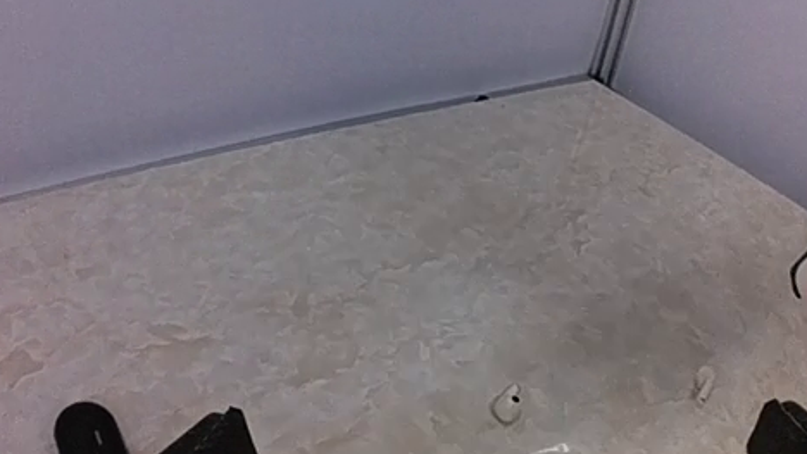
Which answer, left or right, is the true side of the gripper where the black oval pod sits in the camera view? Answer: Left
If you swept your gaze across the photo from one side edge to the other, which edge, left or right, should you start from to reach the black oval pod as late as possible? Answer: Right
